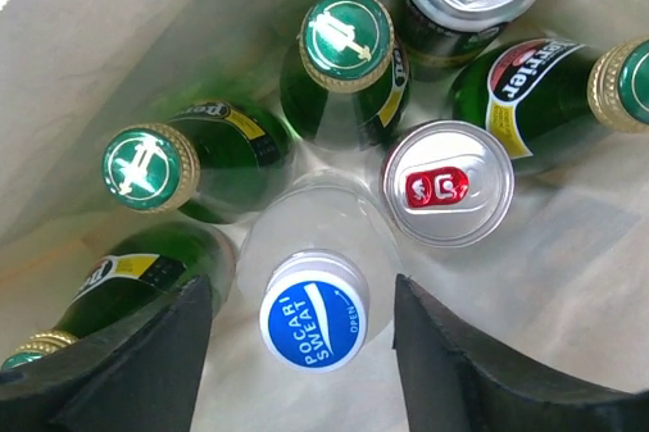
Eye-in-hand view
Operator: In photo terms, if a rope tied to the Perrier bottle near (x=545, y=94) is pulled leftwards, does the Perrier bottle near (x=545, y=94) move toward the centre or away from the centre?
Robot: Toward the centre.
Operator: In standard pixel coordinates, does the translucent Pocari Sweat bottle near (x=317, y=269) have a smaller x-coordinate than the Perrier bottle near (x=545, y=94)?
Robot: Yes.
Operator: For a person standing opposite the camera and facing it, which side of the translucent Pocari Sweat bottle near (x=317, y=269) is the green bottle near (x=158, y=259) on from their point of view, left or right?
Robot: Right.
